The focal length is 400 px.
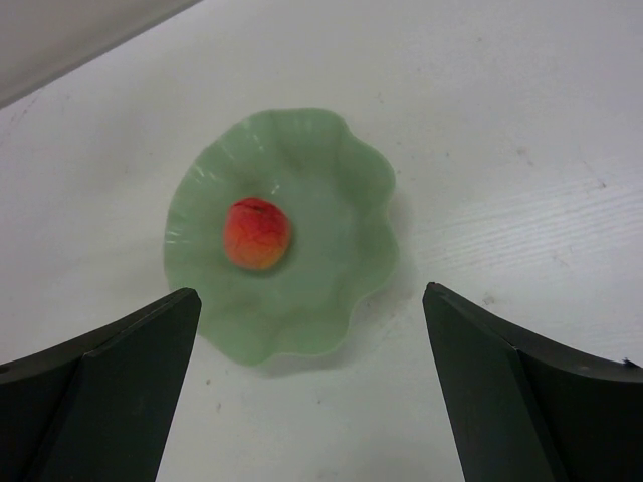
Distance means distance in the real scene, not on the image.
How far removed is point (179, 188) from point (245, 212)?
8.4 centimetres

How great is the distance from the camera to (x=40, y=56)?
2.024ft

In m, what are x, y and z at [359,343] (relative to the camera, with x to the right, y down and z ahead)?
(0.032, 0.089, 0.355)

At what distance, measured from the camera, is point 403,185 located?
368 mm

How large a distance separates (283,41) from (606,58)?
12.72 inches

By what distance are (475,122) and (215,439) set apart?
1.286 ft

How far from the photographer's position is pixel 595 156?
0.31m

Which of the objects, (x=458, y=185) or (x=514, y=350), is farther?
(x=458, y=185)

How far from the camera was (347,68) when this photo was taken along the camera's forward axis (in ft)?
1.37

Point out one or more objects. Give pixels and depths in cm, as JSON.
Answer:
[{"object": "peach", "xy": [257, 233], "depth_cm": 35.0}, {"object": "bowl", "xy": [332, 181], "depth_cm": 38.0}]

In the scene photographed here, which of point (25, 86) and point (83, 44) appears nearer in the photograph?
point (83, 44)

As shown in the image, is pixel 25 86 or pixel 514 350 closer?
pixel 514 350

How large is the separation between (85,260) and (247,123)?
30.8 cm

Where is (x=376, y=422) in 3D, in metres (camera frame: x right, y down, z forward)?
(0.045, 0.152, 0.335)

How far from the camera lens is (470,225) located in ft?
1.11

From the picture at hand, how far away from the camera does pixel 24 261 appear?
56.1cm

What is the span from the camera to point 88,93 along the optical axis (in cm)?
58.3

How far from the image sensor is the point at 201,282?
1.261ft
